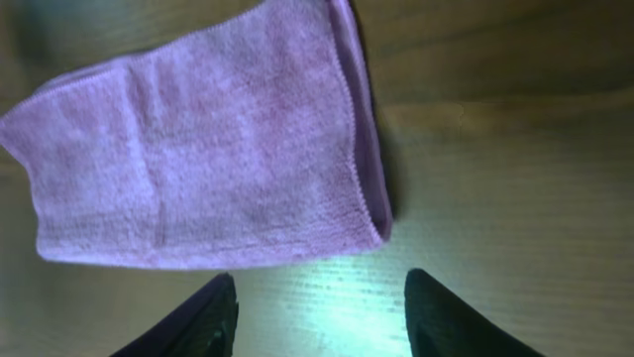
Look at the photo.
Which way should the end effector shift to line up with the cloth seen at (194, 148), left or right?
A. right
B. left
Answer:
B
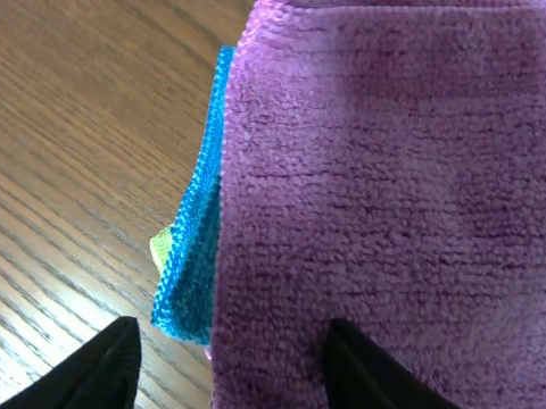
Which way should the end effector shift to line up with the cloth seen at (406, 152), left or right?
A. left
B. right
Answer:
B
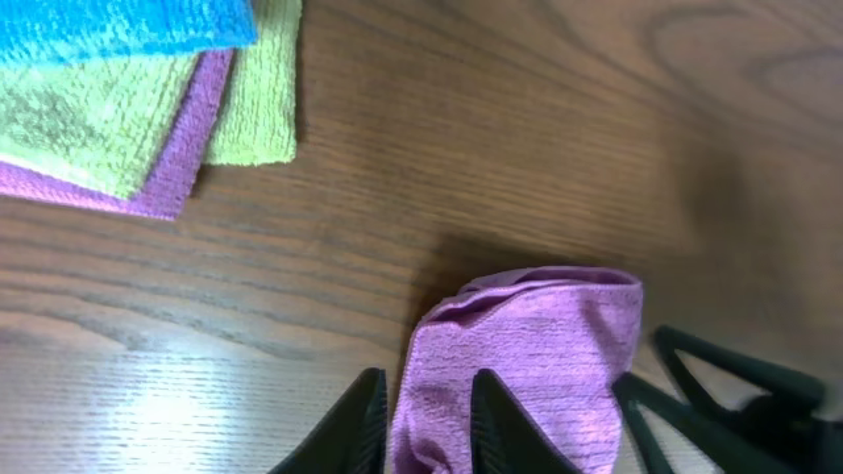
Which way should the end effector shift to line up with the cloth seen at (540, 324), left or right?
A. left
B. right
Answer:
B
